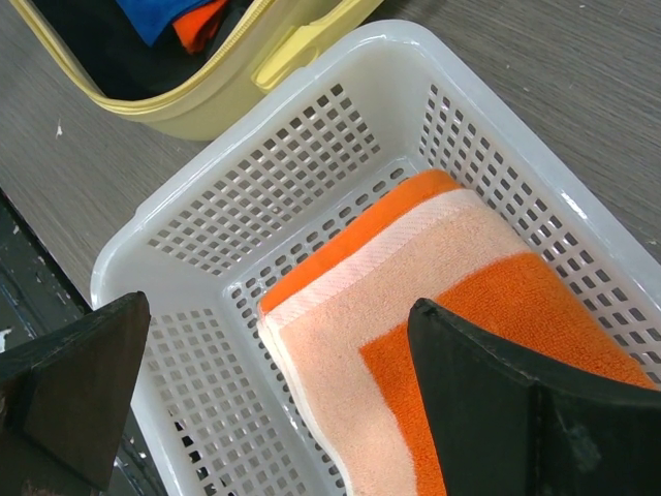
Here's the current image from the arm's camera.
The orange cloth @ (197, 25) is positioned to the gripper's left.
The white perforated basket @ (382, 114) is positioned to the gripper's right.
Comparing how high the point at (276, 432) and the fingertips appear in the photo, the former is lower.
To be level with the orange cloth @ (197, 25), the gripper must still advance 12 in.
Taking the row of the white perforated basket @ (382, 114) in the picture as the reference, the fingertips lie below it.
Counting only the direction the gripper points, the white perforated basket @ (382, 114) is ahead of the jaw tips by 7 in.
